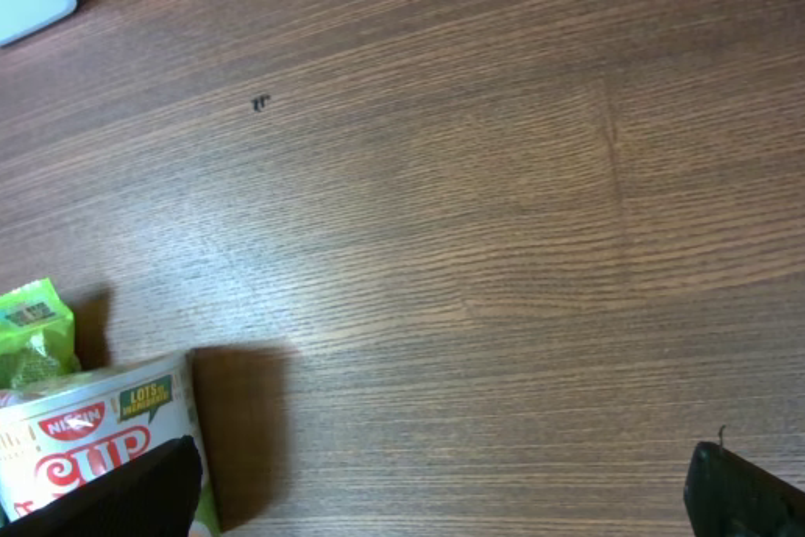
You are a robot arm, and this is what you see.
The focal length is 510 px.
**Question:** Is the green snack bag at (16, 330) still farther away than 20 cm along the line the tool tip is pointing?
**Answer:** No

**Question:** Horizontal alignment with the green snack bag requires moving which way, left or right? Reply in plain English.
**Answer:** Confirmed: left.

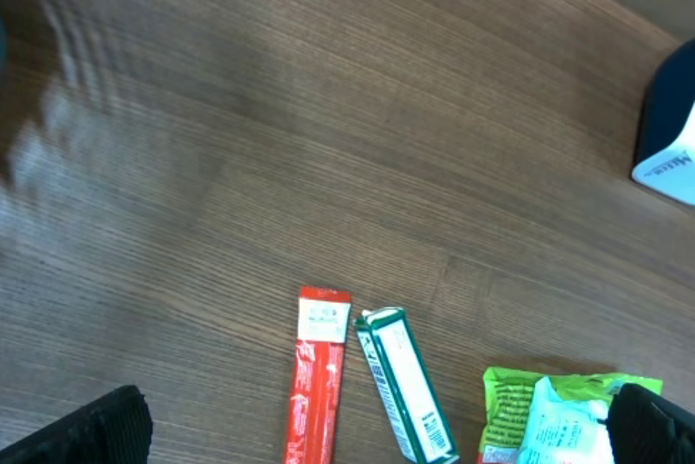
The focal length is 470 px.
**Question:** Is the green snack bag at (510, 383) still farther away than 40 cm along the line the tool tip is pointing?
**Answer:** No

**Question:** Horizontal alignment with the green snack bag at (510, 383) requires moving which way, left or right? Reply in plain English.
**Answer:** Confirmed: right.

